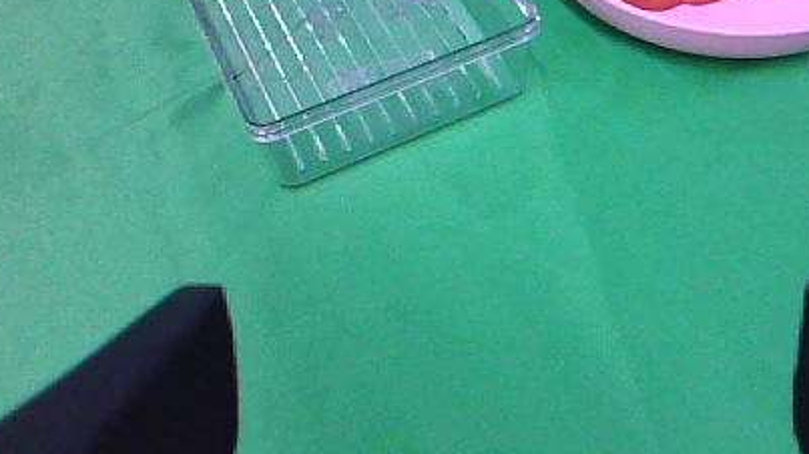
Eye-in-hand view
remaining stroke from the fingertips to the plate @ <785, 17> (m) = 0.369
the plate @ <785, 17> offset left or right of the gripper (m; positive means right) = 0.141
